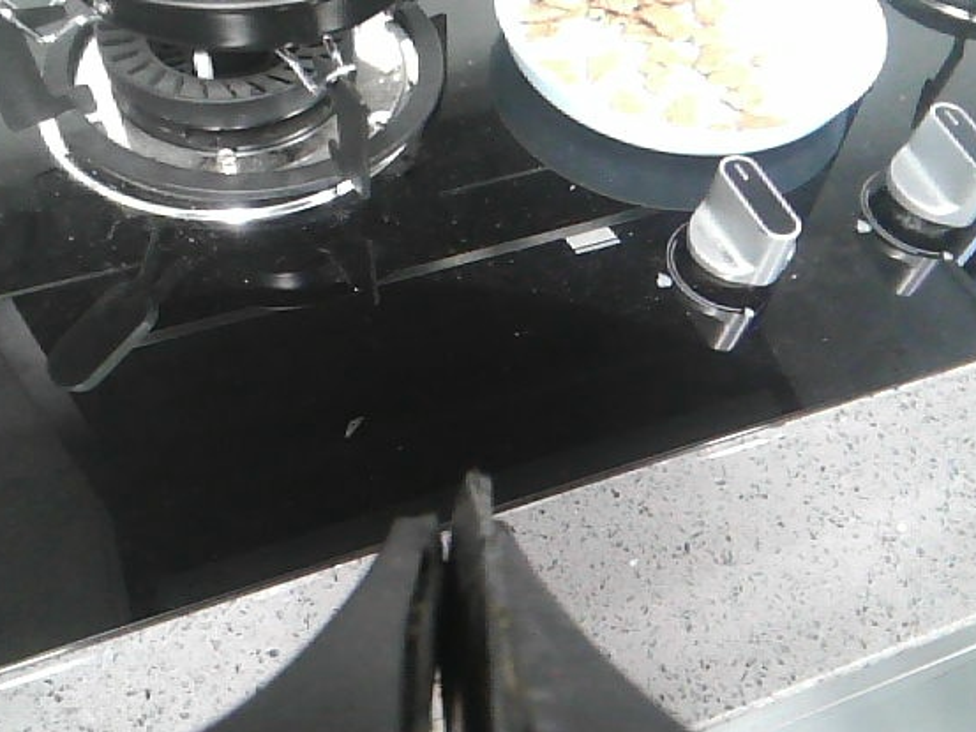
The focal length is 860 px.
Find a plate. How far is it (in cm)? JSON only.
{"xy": [694, 78], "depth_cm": 41.6}
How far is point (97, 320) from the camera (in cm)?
33.3
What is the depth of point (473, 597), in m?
0.103
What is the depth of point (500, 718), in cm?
7.6
